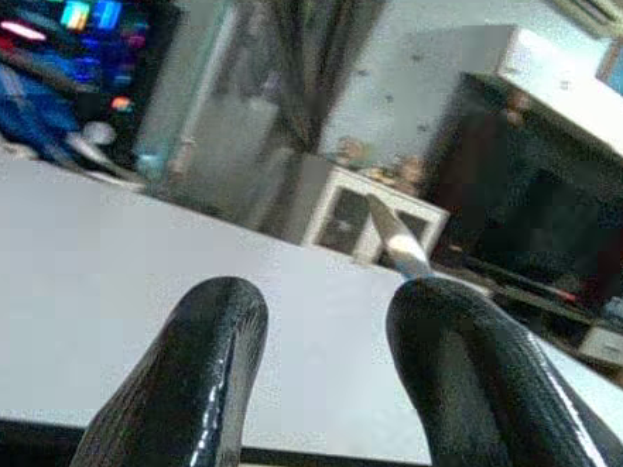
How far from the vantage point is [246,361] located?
8.2cm

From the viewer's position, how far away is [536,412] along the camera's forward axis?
64 mm

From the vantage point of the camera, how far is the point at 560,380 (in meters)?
0.070

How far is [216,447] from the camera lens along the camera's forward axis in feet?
0.200

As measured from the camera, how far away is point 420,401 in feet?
0.312

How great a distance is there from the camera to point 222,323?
0.079 m

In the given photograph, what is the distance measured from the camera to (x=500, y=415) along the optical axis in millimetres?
66

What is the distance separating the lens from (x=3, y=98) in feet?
2.895
